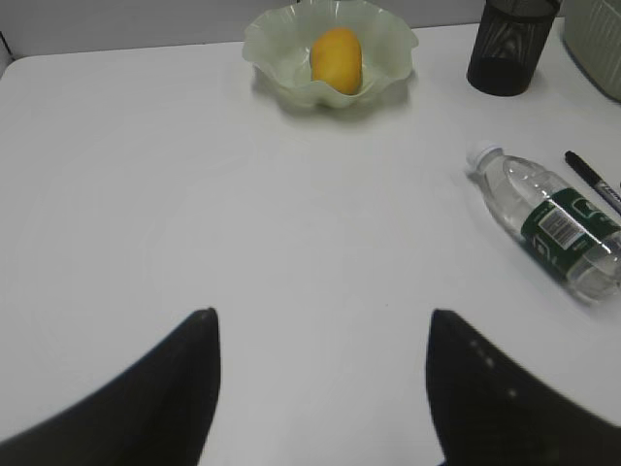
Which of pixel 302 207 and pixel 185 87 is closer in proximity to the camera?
pixel 302 207

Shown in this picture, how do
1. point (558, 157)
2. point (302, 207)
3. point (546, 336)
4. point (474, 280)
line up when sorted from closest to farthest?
point (546, 336), point (474, 280), point (302, 207), point (558, 157)

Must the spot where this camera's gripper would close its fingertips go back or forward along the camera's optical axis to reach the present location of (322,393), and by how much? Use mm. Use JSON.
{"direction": "forward", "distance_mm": 226}

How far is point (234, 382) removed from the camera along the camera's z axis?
0.350 metres

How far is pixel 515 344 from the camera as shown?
37.3 centimetres

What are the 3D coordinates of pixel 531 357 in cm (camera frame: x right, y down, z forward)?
(16.7, 10.7, 36.5)

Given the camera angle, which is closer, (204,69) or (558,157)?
(558,157)

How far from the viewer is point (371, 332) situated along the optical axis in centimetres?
37.8

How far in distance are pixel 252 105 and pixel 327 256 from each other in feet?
0.797

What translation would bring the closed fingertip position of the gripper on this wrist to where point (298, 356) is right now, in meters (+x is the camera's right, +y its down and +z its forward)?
(-0.012, 0.072, 0.244)

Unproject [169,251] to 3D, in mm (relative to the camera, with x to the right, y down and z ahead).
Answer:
(-127, 32, 430)

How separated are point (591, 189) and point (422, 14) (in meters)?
0.360

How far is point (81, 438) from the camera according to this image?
67 mm

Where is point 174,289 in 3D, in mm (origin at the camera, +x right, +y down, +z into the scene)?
(-115, 62, 404)

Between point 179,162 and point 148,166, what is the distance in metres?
0.031

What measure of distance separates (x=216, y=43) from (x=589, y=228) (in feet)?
1.720

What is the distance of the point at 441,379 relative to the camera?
10.6 cm

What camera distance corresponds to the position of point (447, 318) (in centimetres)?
11.0

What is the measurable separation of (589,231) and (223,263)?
0.301 m

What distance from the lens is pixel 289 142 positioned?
0.533 m

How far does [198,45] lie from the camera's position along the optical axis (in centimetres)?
67.0

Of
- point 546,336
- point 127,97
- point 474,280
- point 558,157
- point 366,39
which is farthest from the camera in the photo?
point 366,39

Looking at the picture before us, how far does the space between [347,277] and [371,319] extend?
0.146ft

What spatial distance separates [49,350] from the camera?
1.203 ft

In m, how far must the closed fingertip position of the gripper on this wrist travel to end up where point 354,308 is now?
0.278

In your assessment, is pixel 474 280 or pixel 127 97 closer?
pixel 474 280

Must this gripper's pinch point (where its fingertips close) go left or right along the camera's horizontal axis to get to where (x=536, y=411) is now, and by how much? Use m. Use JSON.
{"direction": "right", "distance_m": 0.032}
